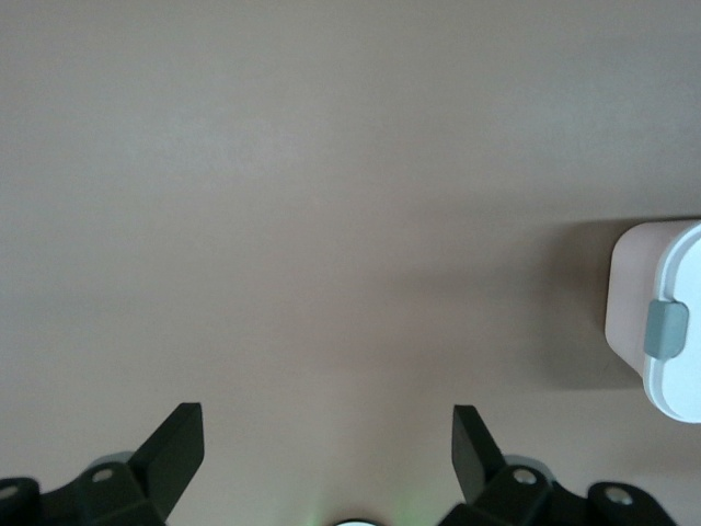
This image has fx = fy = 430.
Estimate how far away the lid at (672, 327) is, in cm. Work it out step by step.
Real size ≈ 20.0 cm
Opposite edges: (672, 242), (672, 418)
Size in the image = 418 − 242 = 176 px
Distance from the camera = focal length × real size ÷ size in the image = 430 × 20.0 ÷ 176 = 48.9 cm
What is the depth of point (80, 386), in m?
0.638
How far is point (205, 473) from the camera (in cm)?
66.8
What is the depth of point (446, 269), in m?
0.592
